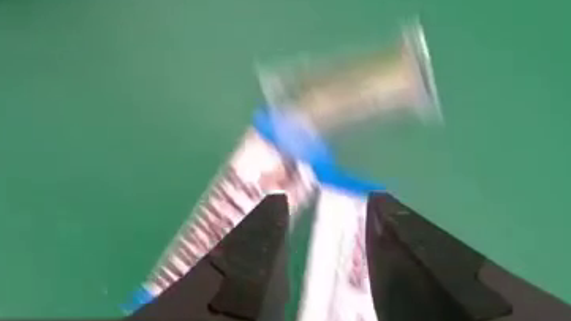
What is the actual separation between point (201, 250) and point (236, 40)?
0.284ft

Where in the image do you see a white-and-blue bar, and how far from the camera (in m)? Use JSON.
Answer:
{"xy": [332, 299], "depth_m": 0.201}

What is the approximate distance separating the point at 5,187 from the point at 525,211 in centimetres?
20.9

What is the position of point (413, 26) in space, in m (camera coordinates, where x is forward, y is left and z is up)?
(0.217, -0.055, 0.058)

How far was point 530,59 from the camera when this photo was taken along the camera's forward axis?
0.718 ft

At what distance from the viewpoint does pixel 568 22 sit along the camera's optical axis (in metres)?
0.22

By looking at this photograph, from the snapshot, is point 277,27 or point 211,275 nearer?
point 211,275

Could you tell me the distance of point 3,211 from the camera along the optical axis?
0.20 meters

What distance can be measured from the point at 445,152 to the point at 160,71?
122 mm

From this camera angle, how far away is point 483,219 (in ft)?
0.69

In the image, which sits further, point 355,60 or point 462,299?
point 355,60

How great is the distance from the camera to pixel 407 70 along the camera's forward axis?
21.4cm

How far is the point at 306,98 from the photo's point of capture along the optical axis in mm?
210

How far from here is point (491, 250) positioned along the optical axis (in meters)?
0.21

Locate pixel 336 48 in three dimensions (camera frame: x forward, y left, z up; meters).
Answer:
(0.214, -0.021, 0.047)

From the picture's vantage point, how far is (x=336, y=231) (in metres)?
0.20

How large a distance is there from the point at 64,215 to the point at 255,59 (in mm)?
98
